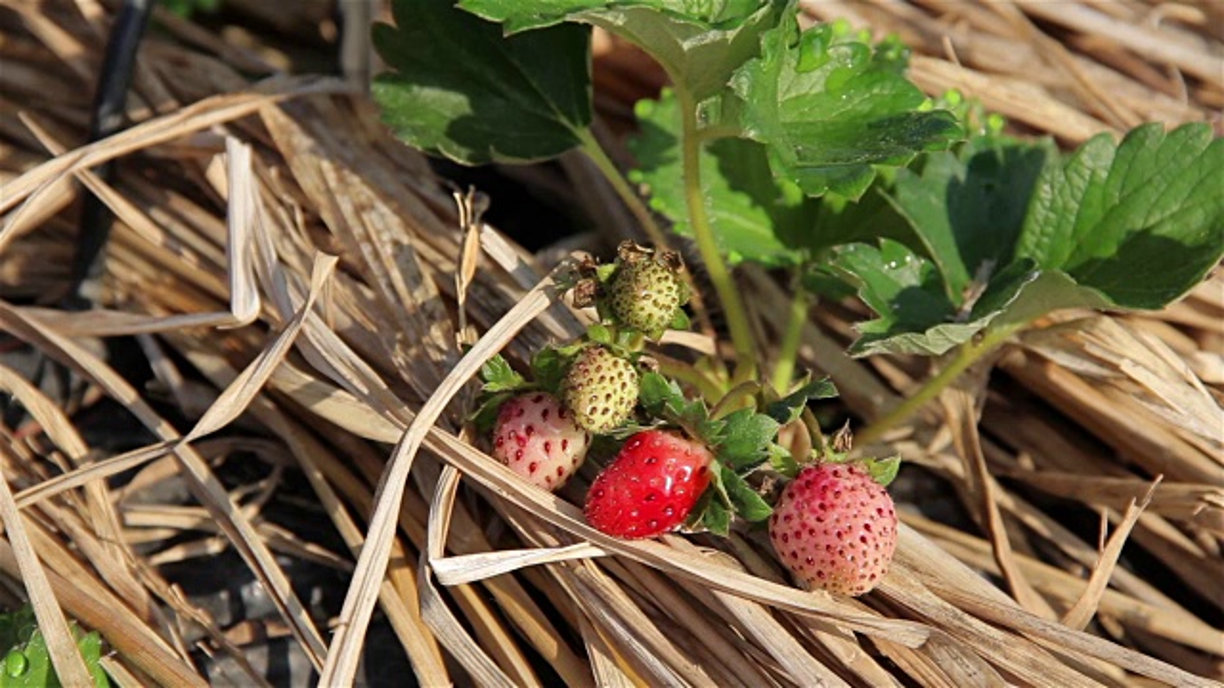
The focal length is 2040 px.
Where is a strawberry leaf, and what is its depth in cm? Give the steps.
Position in the image: (1041, 236)
Opposite edges: (857, 285), (1217, 190)
Apparent size = √((1217 - 857)² + (285 - 190)²) = 372 px
Physical size ≈ 8.1 cm
Distance = focal length · physical size / apparent size = 2040 · 8.1 / 372 = 44.4 cm
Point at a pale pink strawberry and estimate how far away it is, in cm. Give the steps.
Position in the image: (834, 528)
Opposite edges: (800, 471), (873, 587)
Apparent size = √((873 - 800)² + (587 - 471)²) = 137 px
Physical size ≈ 2.6 cm
Distance = focal length · physical size / apparent size = 2040 · 2.6 / 137 = 38.7 cm
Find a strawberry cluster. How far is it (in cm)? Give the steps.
Position in the image: (683, 438)
Opposite edges: (496, 358), (890, 553)
Apparent size = √((890 - 496)² + (553 - 358)²) = 440 px
Physical size ≈ 8.5 cm
Distance = focal length · physical size / apparent size = 2040 · 8.5 / 440 = 39.4 cm
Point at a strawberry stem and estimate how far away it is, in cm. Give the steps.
Position in the image: (706, 234)
Opposite edges: (676, 81), (744, 364)
Apparent size = √((744 - 676)² + (364 - 81)²) = 291 px
Physical size ≈ 6.4 cm
Distance = focal length · physical size / apparent size = 2040 · 6.4 / 291 = 44.9 cm
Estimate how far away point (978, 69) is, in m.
0.546
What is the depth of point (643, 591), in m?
0.410
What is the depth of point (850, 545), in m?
0.385
